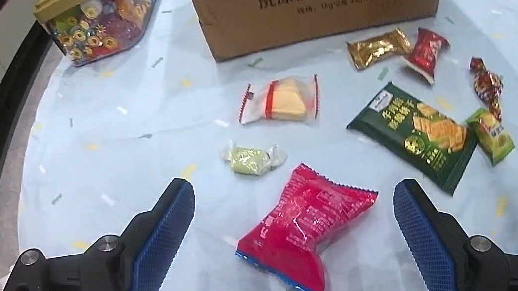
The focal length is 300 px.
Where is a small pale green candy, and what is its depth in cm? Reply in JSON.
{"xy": [246, 162], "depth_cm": 20.5}
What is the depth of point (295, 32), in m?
0.272
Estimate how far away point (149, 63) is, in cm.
29.9
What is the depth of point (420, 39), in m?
0.250
